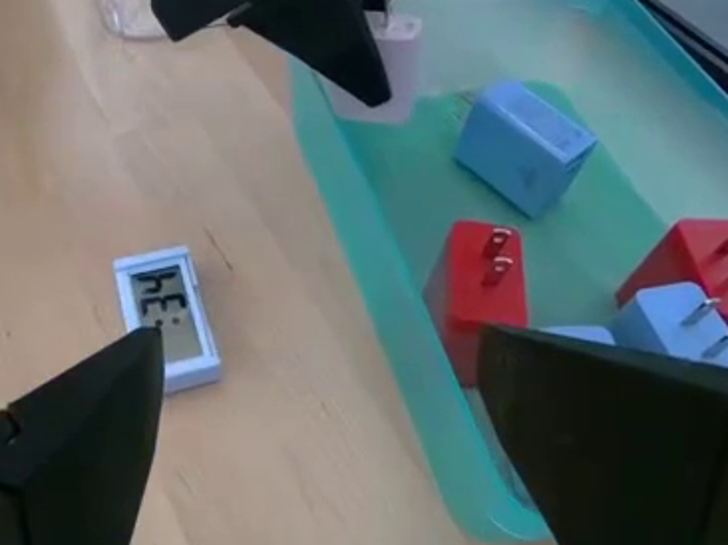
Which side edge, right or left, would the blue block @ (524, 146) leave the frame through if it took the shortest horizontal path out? right
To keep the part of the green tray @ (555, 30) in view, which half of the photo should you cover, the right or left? left
